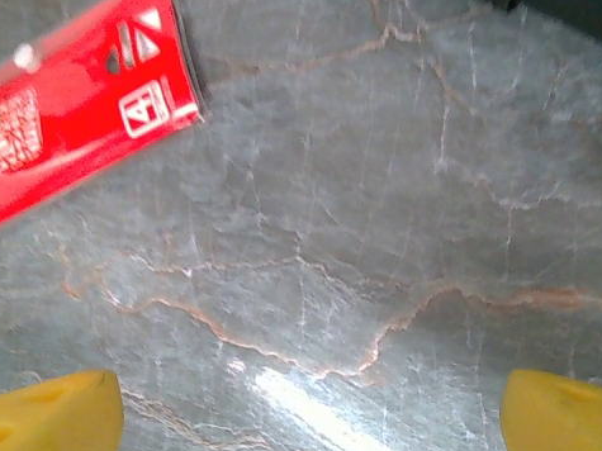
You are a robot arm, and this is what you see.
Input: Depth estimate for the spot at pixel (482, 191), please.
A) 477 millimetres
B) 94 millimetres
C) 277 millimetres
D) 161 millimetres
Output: D
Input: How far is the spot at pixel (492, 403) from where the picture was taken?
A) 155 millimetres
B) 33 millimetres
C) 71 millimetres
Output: A
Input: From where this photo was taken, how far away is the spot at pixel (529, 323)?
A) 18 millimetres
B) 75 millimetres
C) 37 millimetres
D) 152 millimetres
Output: D
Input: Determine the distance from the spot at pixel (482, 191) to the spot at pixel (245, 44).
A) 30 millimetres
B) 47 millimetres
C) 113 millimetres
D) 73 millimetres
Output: C
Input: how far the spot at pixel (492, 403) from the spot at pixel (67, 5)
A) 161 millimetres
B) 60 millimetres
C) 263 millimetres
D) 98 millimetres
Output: C
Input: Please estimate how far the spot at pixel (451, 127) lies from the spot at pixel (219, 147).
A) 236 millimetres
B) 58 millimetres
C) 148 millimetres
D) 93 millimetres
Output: D
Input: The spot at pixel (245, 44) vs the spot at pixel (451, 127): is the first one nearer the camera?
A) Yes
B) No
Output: B
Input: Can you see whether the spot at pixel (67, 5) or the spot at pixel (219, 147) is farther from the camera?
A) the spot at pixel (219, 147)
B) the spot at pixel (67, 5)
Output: B
